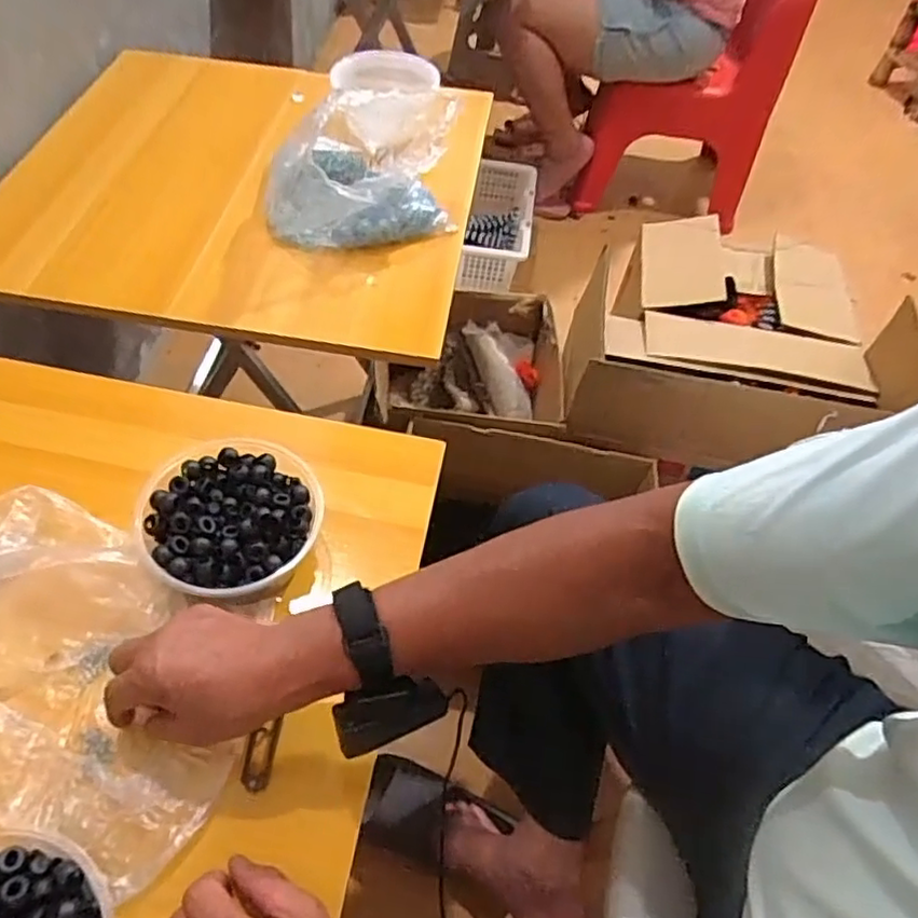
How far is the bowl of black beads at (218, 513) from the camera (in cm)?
55.6
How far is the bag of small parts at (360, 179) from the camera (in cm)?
81.1
